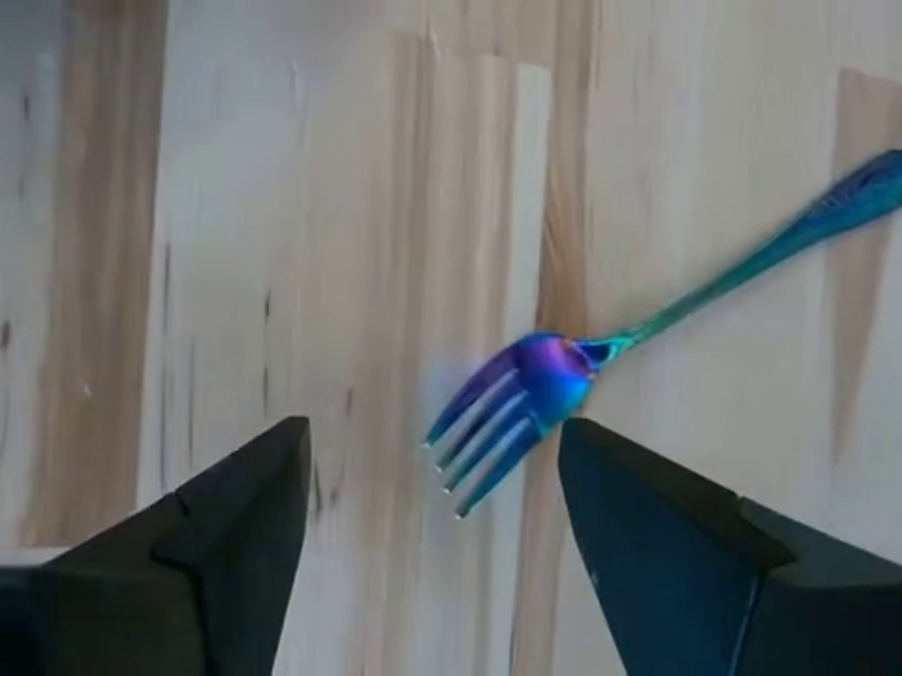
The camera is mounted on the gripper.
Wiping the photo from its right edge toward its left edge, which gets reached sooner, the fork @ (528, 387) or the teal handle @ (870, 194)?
the teal handle
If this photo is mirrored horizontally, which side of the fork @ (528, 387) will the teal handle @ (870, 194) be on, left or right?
left
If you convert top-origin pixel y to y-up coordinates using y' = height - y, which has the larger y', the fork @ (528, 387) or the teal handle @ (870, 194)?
the teal handle
